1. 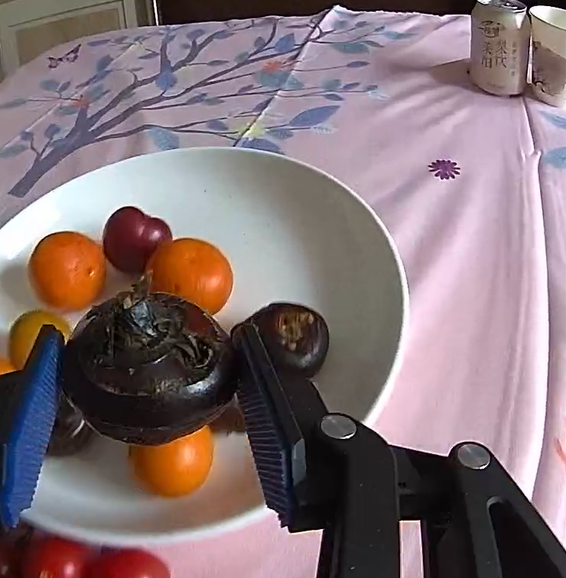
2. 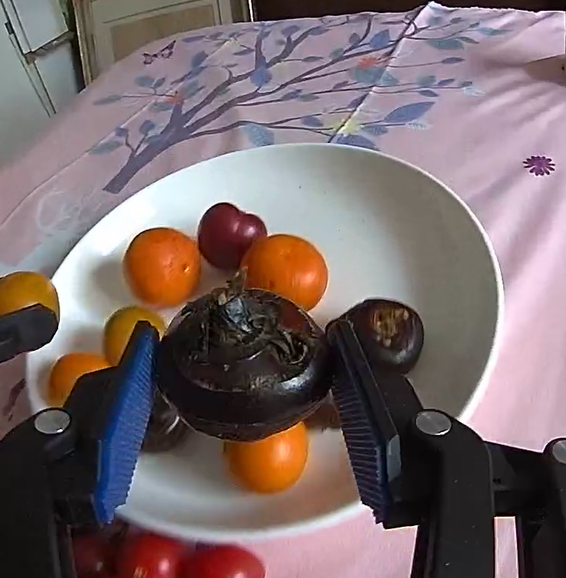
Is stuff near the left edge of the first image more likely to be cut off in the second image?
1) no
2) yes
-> 1
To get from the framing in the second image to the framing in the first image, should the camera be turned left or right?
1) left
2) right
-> 2
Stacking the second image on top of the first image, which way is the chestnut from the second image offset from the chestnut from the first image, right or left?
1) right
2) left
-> 1
